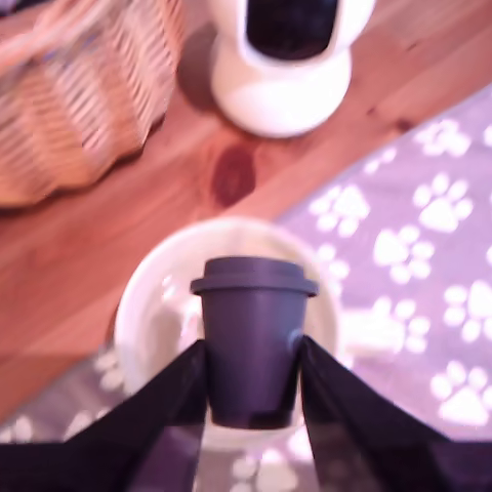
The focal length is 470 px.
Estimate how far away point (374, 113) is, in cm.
29.5
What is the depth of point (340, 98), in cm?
27.5
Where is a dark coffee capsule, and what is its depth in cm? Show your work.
Pixel: (253, 343)
Edge pixels: (255, 256), (255, 429)
Size in the image = 429 - 256 = 173 px
True size: about 4.1 cm
Depth = focal length * true size / size in the image = 470 * 4.1 / 173 = 11.1 cm
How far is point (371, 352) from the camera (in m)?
0.239
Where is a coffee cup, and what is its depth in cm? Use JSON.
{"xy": [148, 308], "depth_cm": 20.7}
